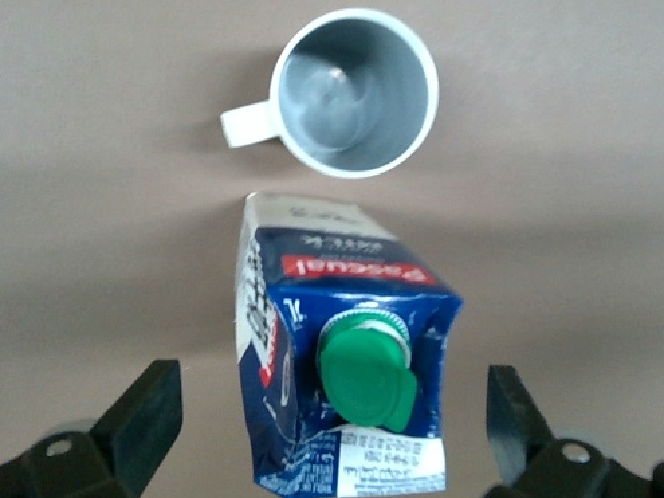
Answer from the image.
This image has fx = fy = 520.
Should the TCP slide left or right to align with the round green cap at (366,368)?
right

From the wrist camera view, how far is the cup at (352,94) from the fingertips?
about 8.9in

